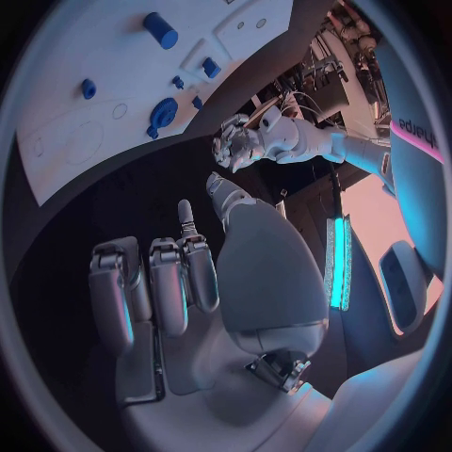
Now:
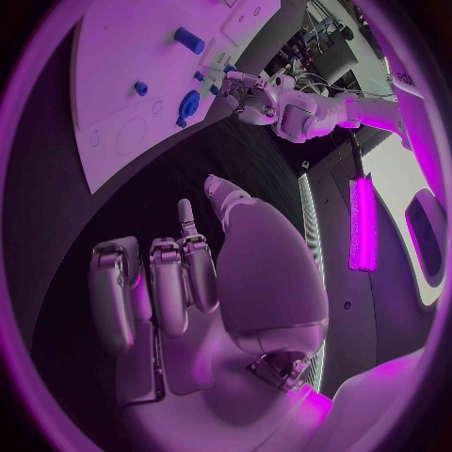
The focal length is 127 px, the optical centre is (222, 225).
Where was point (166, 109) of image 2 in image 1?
[132, 115]
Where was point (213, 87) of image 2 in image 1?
[196, 99]
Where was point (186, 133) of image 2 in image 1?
[159, 145]
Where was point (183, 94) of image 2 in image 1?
[156, 100]
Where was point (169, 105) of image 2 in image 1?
[137, 111]
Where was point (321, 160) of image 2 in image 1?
[299, 190]
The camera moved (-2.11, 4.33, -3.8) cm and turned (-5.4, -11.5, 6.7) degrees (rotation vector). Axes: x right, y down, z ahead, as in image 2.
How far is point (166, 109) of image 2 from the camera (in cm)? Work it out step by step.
In image 1: (132, 115)
Lens distortion: too large to triangulate
Depth by eye: about 19.8 cm
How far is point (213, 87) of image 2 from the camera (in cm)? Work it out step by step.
In image 1: (196, 99)
Lens distortion: too large to triangulate
Depth by eye: about 26.8 cm
